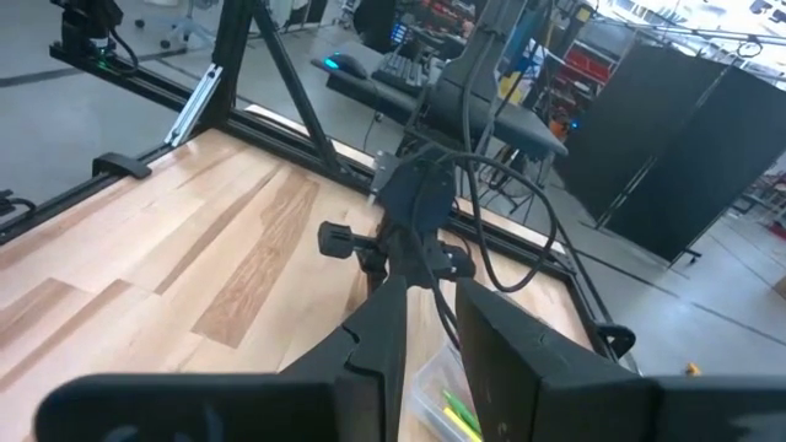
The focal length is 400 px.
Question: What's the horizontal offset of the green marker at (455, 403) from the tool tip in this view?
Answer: right: 2.0 in

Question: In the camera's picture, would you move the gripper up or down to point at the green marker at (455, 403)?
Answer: down

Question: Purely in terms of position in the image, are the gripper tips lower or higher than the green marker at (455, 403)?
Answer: higher

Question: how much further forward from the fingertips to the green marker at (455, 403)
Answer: 8.5 in

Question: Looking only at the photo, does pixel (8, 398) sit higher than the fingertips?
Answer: no

